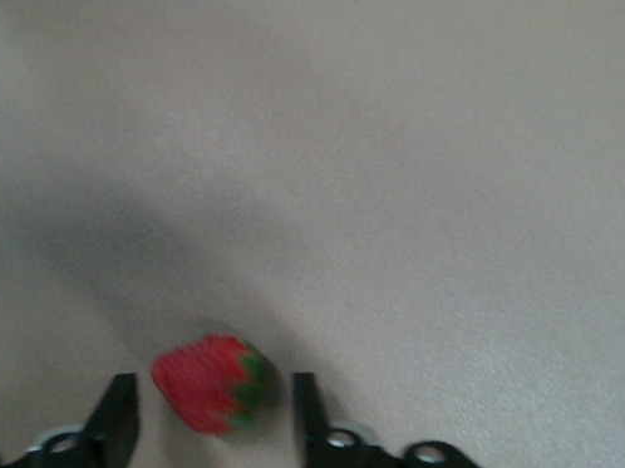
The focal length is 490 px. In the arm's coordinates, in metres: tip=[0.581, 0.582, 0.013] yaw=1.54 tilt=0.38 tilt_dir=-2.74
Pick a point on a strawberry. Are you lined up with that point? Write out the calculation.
Strawberry: pixel (211, 377)
Where the gripper would land: (214, 398)
Error right in the image ≈ 0.002 m
Error up in the image ≈ 0.008 m
Image right, in the arm's axes = (cos(yaw), sin(yaw)) = (cos(1.54), sin(1.54)) = (0.031, 1.000)
Image up, in the arm's axes = (-sin(yaw), cos(yaw)) = (-1.000, 0.031)
Move = error right × image right + error up × image up = 0.002 × (0.031, 1.000) + 0.008 × (-1.000, 0.031) = (-0.008, 0.002) m
Goal = tip + move = (0.581, 0.582) + (-0.008, 0.002) = (0.573, 0.584) m
Length of the move = √((-0.008)² + 0.002²) = 0.008 m
Lined up (within 0.02 m)? 0.008 < 0.02, so yes
